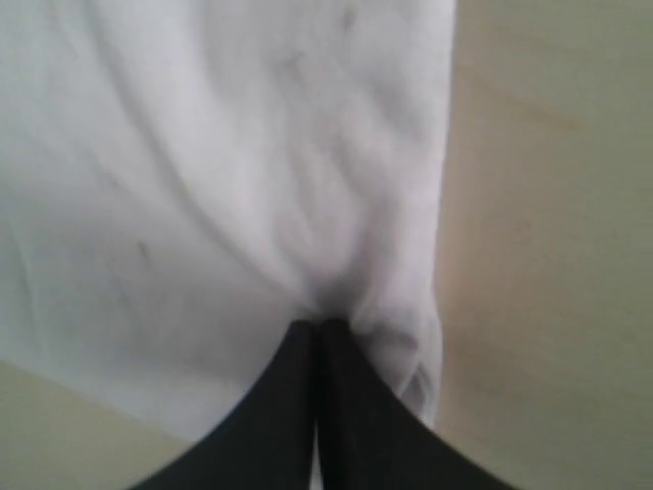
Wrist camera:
(1) How far is it from the point at (612,327) over to the point at (455,335), in cm?
Solution: 3.0 centimeters.
(2) Please give distance of the point at (266,76) from the point at (350,383). (in cm)
Solution: 6.5 centimeters.
(3) distance camera the point at (455,335)
(in cm)
Solution: 10.9 centimeters.
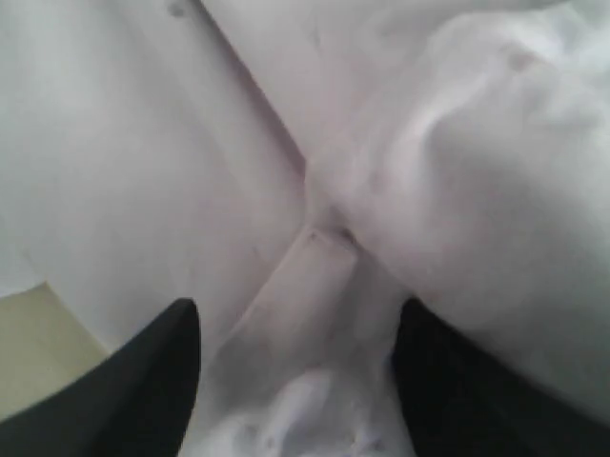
(4) How far is it from the point at (488,419) over to the point at (399,349), in cm?
Solution: 4.3 centimeters.
(5) Please give distance of the point at (247,148) from the point at (168,342). (in cm)
Solution: 7.3 centimeters.
(6) distance camera the point at (168,342)
(in cm)
Solution: 9.2 centimeters.
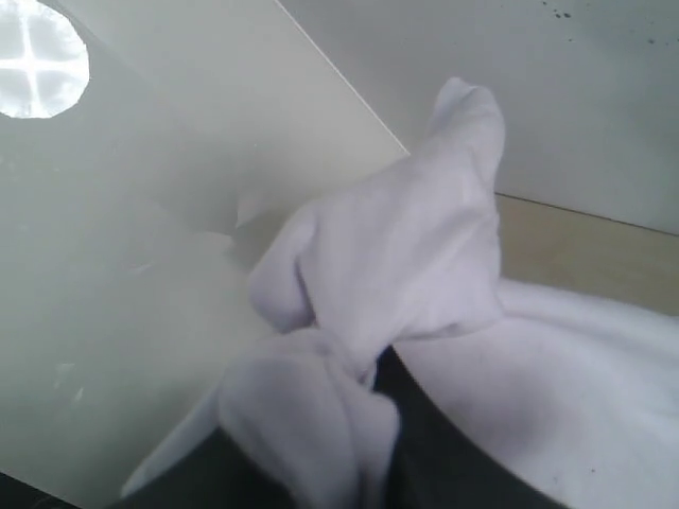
(7) How far is it from the point at (522,50) over to the point at (159,311), in cm?
Solution: 66.4 centimeters.
(8) Please give distance of the point at (262,33) from the point at (588,100). (in cm)
Solution: 55.0 centimeters.
(9) distance camera the point at (375,119)
(in cm)
Solution: 100.4 centimeters.
